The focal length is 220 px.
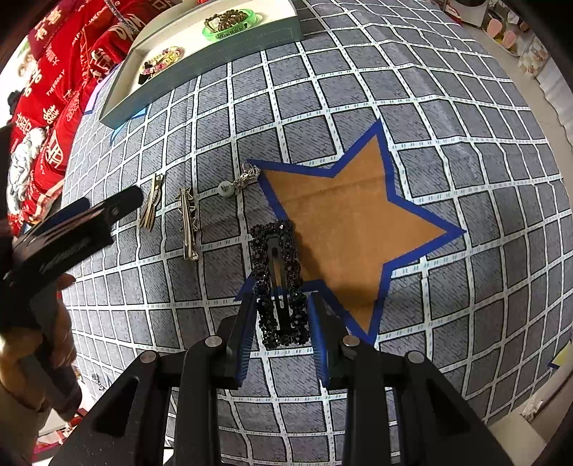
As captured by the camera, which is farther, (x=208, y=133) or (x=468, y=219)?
(x=208, y=133)

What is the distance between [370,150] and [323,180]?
0.042 metres

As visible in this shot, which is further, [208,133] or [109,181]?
[109,181]

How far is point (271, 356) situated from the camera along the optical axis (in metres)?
0.145

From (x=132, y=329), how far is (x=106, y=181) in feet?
0.618

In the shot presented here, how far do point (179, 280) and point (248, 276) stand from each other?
0.209 feet

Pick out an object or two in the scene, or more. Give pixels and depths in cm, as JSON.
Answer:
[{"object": "orange star", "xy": [354, 229], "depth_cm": 13.7}, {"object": "black beaded hair clip", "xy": [279, 283], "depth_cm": 13.5}]

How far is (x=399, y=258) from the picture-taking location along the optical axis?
12.7 cm

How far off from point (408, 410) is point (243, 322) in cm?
7.2

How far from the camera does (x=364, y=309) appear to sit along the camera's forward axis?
13.1 cm

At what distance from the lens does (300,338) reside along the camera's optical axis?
118 mm

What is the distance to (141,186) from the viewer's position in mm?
191

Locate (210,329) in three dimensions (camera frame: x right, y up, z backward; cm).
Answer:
(-5.5, -6.7, -15.8)

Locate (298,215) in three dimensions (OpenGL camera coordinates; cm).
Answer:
(1.2, 2.0, -14.7)

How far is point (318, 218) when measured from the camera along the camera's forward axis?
0.143 m

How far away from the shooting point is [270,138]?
6.15 inches

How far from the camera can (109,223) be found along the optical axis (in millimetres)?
97

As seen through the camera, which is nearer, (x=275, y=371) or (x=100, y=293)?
(x=275, y=371)
